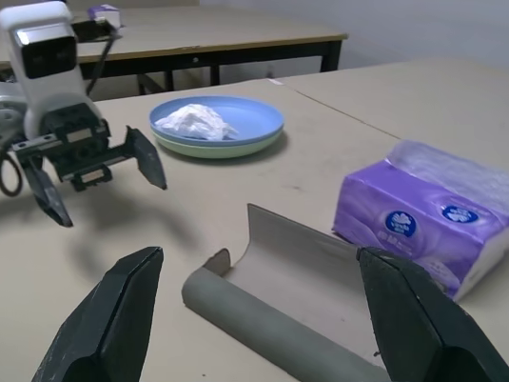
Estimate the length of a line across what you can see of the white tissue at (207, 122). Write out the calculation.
True size ≈ 8.7 cm
Opposite edges: (166, 117), (230, 125)
Apparent size = √((230 − 166)² + (125 − 117)²) = 64 px
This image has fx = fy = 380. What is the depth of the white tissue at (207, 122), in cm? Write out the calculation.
Distance = focal length × true size / apparent size = 380 × 8.7 / 64 = 51.7 cm
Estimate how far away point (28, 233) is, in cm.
35.5
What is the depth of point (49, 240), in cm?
34.7
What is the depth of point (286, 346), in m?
0.236
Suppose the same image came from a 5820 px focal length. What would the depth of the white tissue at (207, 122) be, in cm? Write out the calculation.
Distance = focal length × true size / apparent size = 5820 × 8.7 / 64 = 791.2 cm
